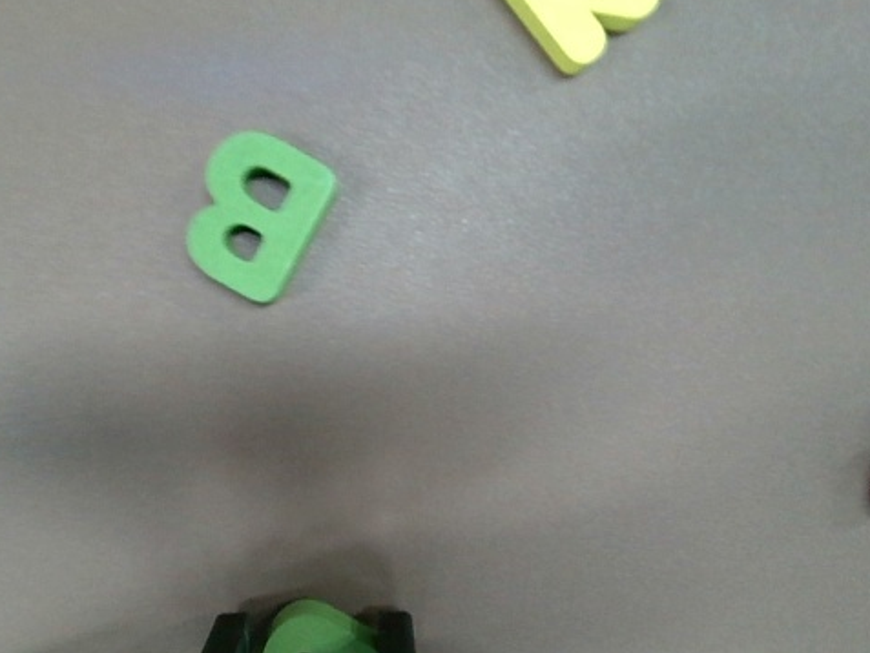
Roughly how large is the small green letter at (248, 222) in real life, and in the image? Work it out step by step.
Actual span ~ 3.0 cm
Edges: (217, 282), (289, 147)
Apparent span = sqrt((289 - 217)**2 + (282 - 147)**2) = 153 px
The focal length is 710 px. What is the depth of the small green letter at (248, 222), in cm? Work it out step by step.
Depth = focal length * actual span / apparent span = 710 * 3.0 / 153 = 13.9 cm
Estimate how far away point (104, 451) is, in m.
0.153
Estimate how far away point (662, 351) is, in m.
0.153
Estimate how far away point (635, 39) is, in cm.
14.4
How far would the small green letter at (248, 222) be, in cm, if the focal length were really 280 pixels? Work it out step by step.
Depth = focal length * actual span / apparent span = 280 * 3.0 / 153 = 5.5 cm
